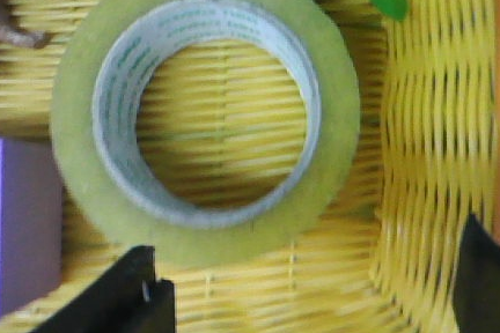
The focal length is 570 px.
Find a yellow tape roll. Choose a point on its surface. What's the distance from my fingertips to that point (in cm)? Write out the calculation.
Where the fingertips would meet: at (314, 283), depth: about 11.7 cm
Yellow tape roll: at (168, 8), depth: about 21.6 cm
Ahead = object depth - fingertip depth = 21.6 - 11.7 = 9.9 cm
Right of the fingertips: about -5.3 cm
Down from the fingertips: about -7.7 cm
Straight-line distance = sqrt(ahead^2 + right^2 + down^2) = sqrt(9.9^2 + (-5.3)^2 + (-7.7)^2) = 13.6 cm
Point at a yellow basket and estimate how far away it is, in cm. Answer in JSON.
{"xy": [335, 325], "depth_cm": 23.6}
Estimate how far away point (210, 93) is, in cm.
26.4
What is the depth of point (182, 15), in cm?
22.3
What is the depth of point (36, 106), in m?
0.260
